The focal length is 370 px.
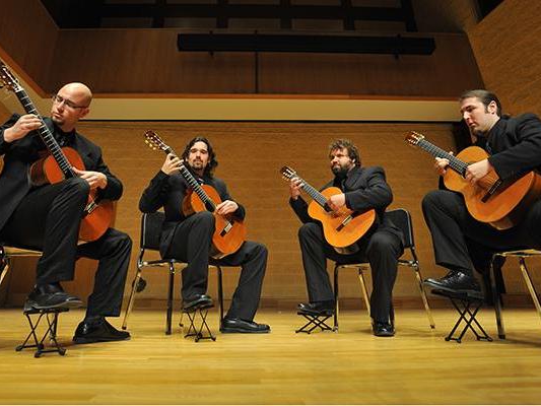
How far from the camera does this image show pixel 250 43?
15.4 feet

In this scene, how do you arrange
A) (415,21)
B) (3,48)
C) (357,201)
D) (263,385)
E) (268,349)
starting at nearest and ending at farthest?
(263,385)
(268,349)
(357,201)
(3,48)
(415,21)

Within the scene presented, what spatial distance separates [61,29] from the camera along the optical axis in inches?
189

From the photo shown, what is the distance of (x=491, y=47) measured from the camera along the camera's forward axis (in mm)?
3830

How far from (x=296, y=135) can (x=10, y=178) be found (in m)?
4.28

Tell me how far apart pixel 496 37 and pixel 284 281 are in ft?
11.7

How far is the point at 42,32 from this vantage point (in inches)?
173

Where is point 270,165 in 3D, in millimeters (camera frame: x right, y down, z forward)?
(-6, -527, 5323)

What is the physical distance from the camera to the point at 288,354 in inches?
53.3

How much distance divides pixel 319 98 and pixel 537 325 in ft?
11.0

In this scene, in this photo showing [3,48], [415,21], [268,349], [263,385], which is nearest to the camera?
[263,385]

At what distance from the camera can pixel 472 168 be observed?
5.44 ft

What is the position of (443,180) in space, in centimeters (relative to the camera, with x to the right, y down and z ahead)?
(93, -12, 205)

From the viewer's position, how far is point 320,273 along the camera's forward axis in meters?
2.34

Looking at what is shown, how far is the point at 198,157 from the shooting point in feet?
8.43

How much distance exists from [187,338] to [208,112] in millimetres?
3730

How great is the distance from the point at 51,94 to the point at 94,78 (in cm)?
55

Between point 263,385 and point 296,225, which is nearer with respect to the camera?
point 263,385

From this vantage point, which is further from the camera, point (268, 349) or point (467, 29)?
point (467, 29)

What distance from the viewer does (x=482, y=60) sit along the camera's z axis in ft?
13.1

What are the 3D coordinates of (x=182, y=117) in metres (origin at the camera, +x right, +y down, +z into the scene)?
(-1.24, -1.20, 5.18)

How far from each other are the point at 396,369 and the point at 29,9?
5148 millimetres

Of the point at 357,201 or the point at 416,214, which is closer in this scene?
the point at 357,201
